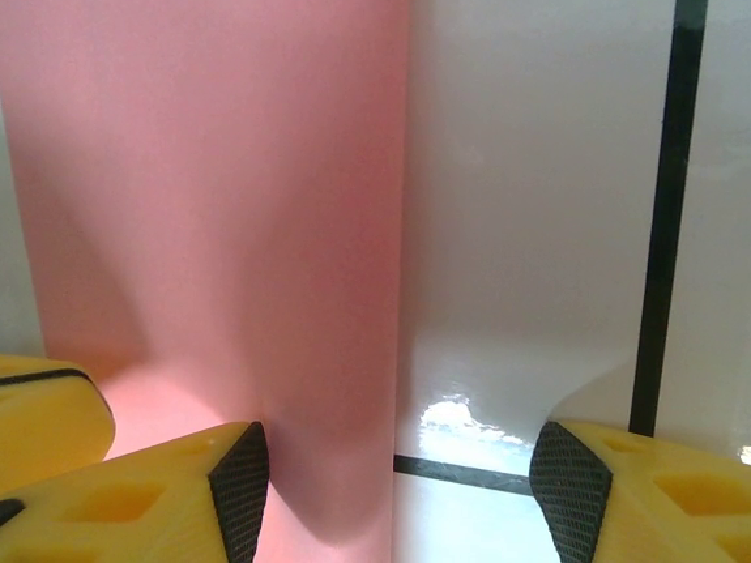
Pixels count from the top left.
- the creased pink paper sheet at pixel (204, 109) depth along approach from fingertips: 2.4 centimeters
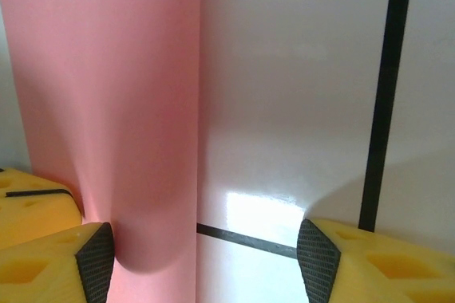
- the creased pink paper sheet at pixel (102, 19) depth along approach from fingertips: 3.3 centimeters
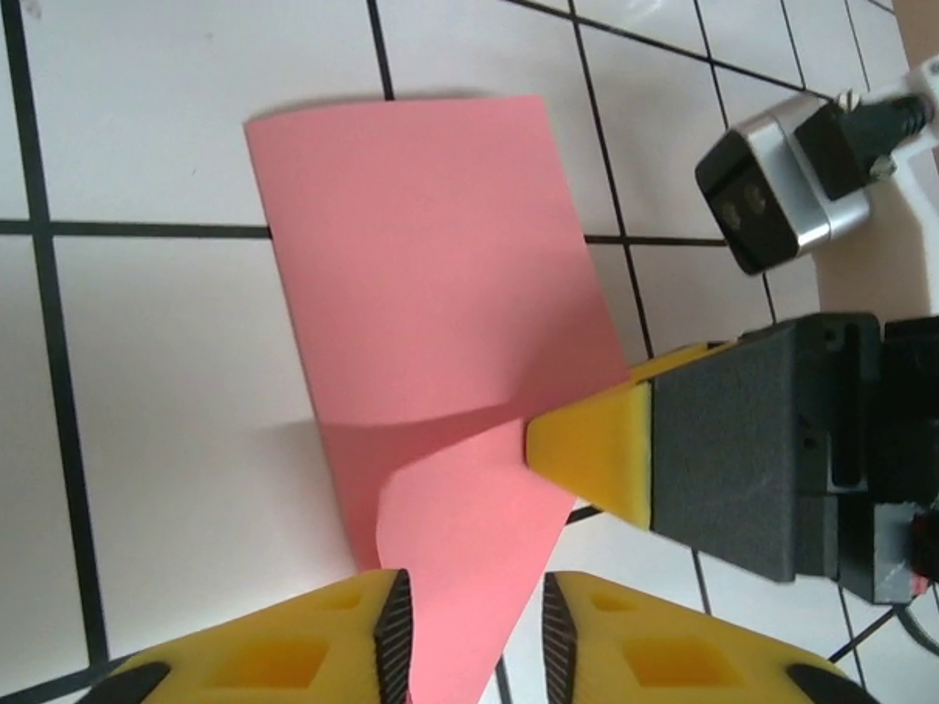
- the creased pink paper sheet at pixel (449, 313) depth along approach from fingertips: 11.7 centimeters
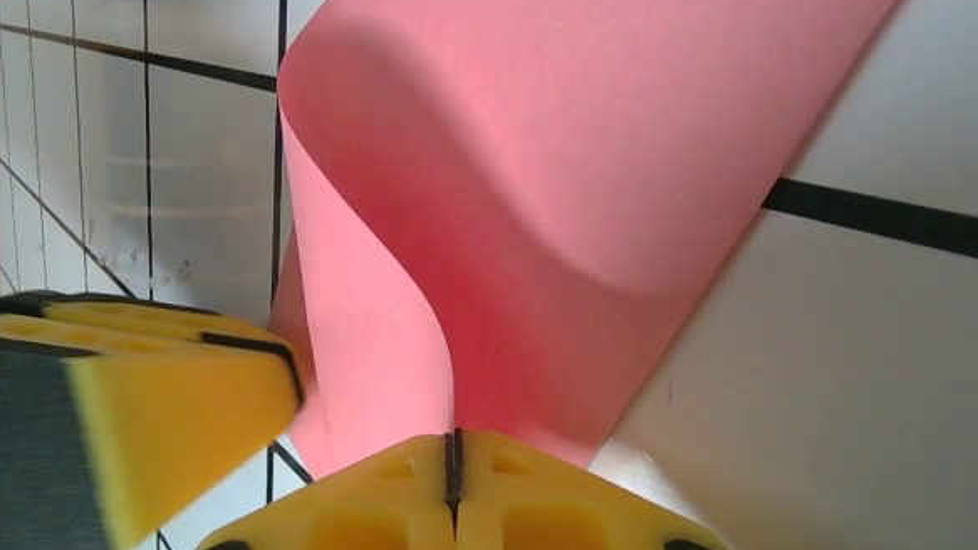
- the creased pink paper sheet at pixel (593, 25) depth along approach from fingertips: 2.8 centimeters
